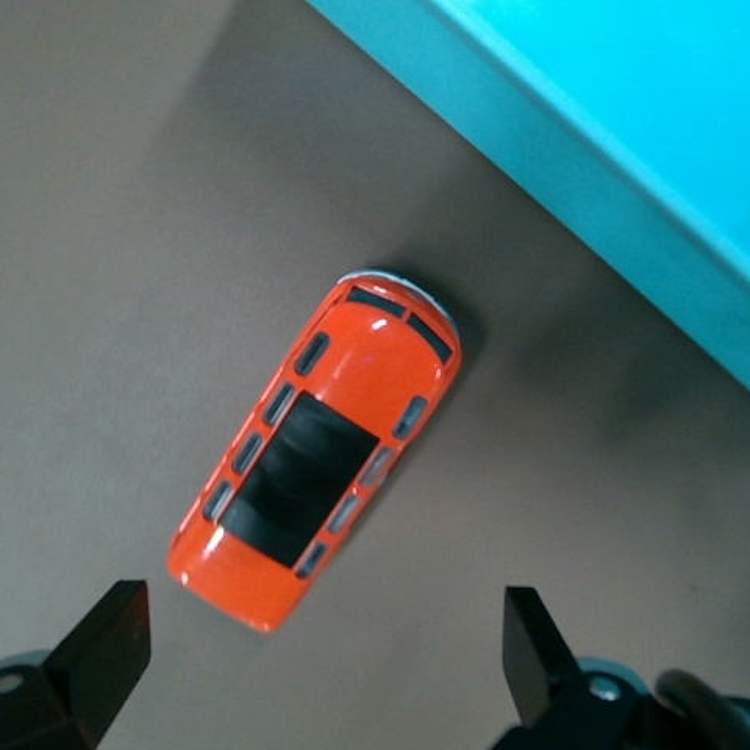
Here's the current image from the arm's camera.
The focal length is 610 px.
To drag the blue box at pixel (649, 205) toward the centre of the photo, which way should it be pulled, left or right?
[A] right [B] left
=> [B]
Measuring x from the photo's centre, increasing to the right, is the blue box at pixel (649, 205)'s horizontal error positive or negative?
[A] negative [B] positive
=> [B]
